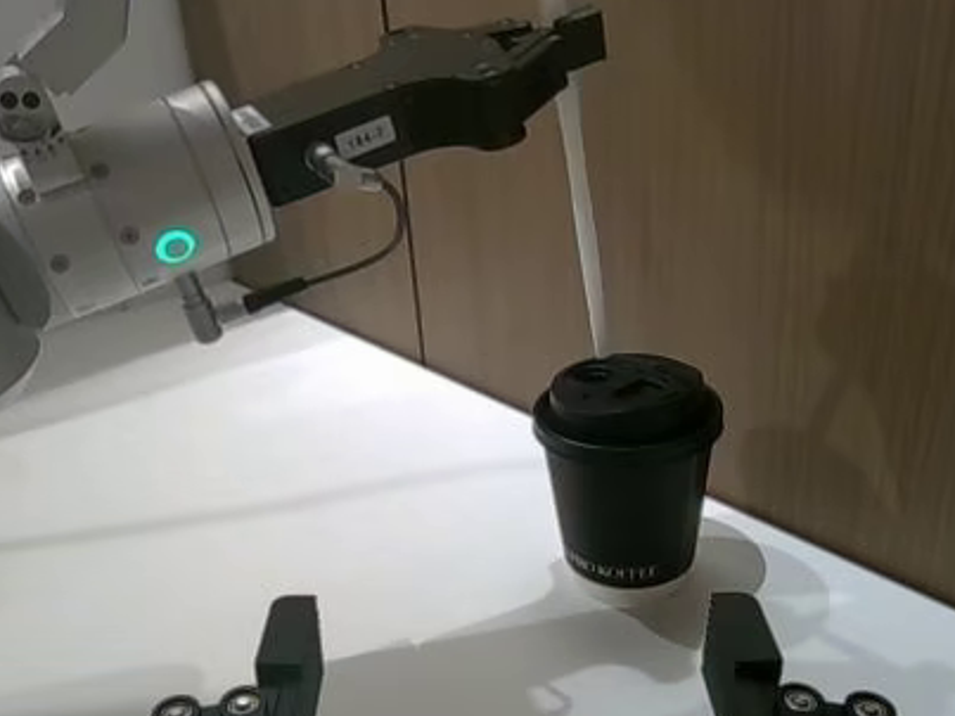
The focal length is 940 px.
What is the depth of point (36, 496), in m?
0.624
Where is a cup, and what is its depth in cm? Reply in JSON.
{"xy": [626, 423], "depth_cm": 41.6}
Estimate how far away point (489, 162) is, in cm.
60.3
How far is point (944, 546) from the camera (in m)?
0.433
